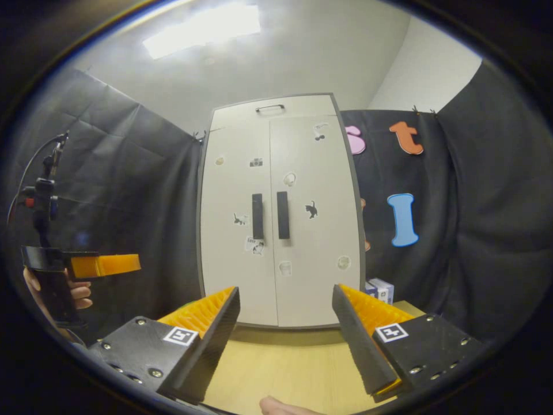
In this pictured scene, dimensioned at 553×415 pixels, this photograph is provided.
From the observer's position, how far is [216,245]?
566mm

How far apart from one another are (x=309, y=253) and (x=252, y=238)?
0.178 meters

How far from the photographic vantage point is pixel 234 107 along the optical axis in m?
0.675

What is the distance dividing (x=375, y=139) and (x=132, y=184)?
152.4 cm

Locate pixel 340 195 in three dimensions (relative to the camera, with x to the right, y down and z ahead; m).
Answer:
(0.189, -0.042, 0.522)

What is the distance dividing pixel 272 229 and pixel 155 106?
8.696ft

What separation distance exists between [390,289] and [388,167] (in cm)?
74.4

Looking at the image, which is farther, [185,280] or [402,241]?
[185,280]

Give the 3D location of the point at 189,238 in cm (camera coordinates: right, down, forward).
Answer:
(-58.4, 23.1, 112.4)

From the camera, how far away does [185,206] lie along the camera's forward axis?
1.164 metres

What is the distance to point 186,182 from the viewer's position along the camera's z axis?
1197mm

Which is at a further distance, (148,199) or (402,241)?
(148,199)

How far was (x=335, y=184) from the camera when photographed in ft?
1.739

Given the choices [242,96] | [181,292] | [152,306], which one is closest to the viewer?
[152,306]

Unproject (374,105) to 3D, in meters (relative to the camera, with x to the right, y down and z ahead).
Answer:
(1.295, -1.566, 1.856)

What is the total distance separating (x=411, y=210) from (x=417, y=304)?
2.077 ft

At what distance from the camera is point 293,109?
636 millimetres

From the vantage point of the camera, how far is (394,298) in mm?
746

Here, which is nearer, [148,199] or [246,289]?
[246,289]

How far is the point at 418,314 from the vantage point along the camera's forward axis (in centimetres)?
50.1

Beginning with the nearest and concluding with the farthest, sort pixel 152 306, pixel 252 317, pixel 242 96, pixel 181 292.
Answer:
pixel 252 317 < pixel 152 306 < pixel 181 292 < pixel 242 96

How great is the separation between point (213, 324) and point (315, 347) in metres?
0.606

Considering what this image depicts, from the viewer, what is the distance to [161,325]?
6.1 centimetres
